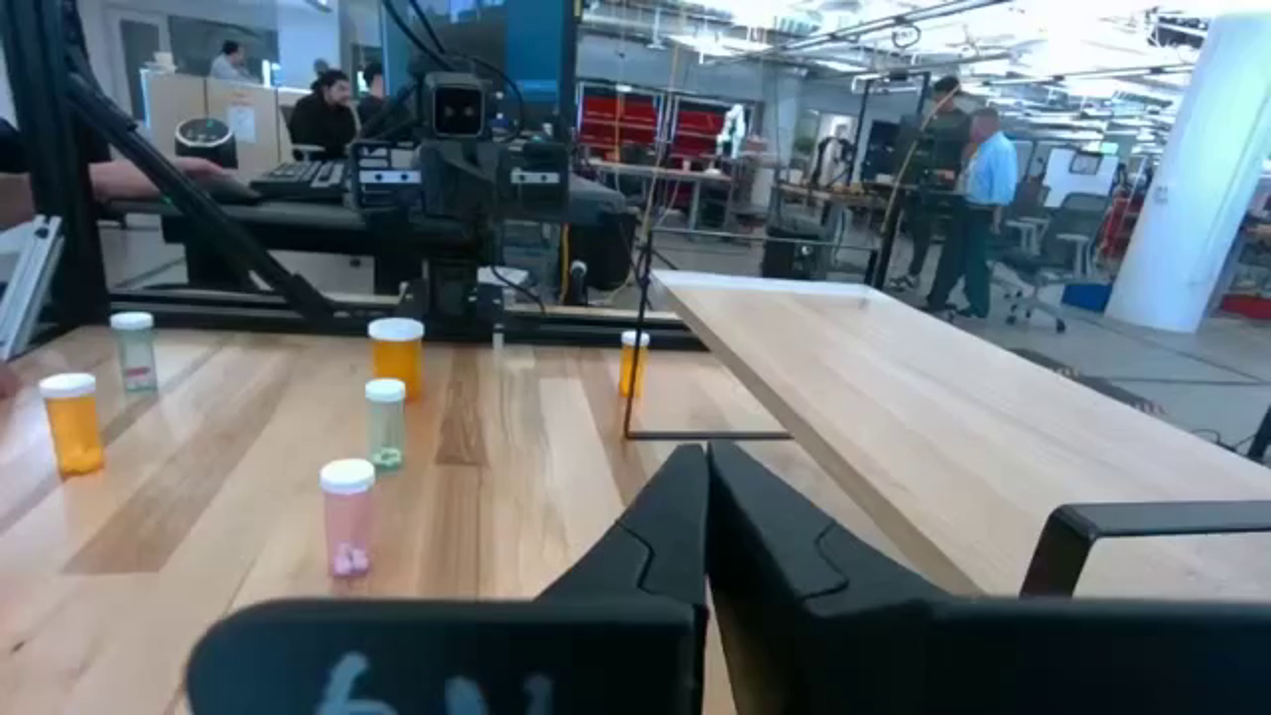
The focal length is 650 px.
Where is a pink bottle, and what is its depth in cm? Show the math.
Location: (350, 473)
Opposite edges: (347, 459), (347, 576)
Size in the image = 576 - 459 = 117 px
Physical size ≈ 6.6 cm
Depth = focal length * physical size / size in the image = 650 * 6.6 / 117 = 36.7 cm
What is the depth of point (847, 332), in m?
0.40
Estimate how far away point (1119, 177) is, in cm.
448.9
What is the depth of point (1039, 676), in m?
0.04
